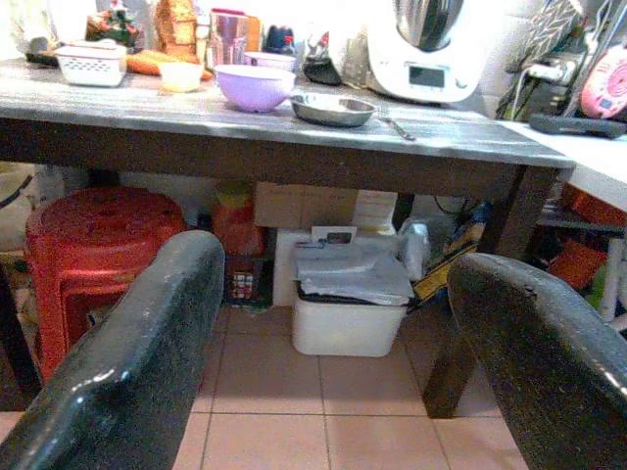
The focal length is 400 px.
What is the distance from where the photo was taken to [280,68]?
100.3cm

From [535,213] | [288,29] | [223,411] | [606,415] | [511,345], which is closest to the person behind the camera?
[606,415]

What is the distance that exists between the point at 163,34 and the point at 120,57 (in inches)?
14.27

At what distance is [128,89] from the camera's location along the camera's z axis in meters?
0.760

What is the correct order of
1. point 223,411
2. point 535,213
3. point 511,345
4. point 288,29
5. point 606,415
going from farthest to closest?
1. point 288,29
2. point 223,411
3. point 535,213
4. point 511,345
5. point 606,415

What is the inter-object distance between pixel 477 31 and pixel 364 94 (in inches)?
12.83

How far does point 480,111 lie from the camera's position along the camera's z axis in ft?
4.335

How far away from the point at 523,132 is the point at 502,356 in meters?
0.909

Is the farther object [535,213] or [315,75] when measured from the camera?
[315,75]

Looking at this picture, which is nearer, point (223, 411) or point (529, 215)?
point (529, 215)

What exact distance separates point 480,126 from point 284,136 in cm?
44.9

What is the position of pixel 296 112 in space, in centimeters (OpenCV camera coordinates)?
(-3.6, -20.5, 66.7)

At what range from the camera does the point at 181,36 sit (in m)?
1.039

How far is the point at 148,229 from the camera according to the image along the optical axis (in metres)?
0.815

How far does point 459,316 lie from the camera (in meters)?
0.101

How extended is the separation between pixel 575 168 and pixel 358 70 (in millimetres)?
700

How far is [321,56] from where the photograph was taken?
112.6 centimetres

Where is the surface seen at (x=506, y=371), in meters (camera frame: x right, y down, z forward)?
(0.039, 0.028, 0.080)

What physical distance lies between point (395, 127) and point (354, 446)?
728 mm

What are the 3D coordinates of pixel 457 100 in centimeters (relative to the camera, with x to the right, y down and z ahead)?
(34.0, -32.7, 96.6)

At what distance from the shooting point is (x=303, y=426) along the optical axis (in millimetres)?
959

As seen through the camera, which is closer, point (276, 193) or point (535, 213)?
point (535, 213)

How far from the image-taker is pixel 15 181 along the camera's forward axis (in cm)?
112.3
